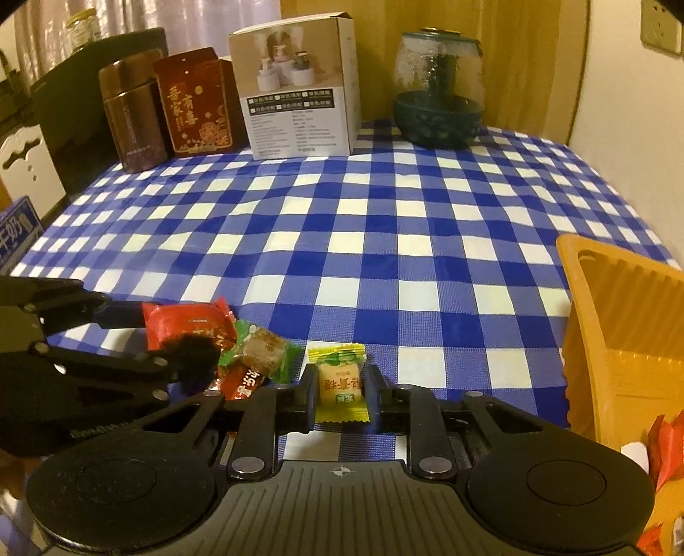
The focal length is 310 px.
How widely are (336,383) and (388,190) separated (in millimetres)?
235

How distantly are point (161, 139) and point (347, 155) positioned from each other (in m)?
0.301

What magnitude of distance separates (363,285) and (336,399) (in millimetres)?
107

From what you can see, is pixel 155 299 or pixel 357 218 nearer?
pixel 155 299

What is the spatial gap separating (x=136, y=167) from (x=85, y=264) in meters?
0.232

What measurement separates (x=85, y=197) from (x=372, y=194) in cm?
45.9

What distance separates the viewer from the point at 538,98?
39.1cm

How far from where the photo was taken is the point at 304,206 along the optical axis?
29.9cm

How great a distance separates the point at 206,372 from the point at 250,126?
1.083ft

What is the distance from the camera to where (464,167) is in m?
0.347

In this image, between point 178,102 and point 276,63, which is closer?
point 276,63

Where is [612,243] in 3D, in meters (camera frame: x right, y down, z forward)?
(0.290, -0.056, 0.244)

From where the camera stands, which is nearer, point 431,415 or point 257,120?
point 431,415

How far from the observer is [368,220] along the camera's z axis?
0.906ft

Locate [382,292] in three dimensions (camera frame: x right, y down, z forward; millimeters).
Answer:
(29, -3, 217)

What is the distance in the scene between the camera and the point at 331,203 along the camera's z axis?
11.81 inches

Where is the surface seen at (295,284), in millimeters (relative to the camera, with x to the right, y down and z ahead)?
(-32, -8, 228)

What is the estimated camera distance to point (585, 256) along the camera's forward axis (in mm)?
142

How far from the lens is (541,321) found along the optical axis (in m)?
0.190

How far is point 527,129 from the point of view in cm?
43.8

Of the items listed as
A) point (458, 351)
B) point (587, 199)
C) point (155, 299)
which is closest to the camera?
point (458, 351)

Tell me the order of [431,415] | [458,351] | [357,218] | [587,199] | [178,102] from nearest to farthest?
[431,415] < [458,351] < [357,218] < [587,199] < [178,102]

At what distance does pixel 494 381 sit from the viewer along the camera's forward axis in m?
0.165
